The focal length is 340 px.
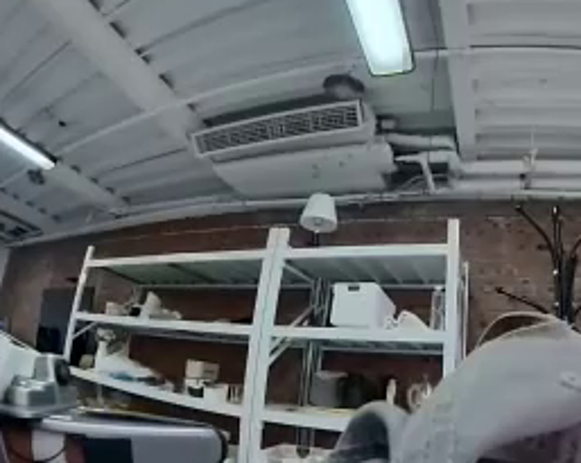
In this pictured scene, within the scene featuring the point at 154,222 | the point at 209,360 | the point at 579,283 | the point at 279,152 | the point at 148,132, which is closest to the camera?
the point at 579,283

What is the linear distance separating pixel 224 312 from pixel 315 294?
0.870 metres

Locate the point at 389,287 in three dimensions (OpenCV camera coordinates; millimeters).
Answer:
(649, 375, 2225)

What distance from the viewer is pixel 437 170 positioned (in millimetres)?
2273

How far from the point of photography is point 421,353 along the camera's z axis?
6.232 ft

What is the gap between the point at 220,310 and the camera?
2903 mm

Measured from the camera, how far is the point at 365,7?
1.220 metres

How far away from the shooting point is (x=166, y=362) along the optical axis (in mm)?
2984

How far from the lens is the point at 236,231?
328.4 cm

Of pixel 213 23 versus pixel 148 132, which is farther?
pixel 148 132

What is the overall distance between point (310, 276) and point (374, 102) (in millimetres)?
1214

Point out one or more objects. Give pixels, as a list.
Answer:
- cap [473, 409]

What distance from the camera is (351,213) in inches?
106.20

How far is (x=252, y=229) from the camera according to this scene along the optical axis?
3194mm

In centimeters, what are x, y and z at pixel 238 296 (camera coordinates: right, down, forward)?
(-42.6, 51.1, 285.9)

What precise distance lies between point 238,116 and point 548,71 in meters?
2.098

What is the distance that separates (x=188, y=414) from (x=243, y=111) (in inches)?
88.52

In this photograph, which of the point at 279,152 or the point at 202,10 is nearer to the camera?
the point at 202,10
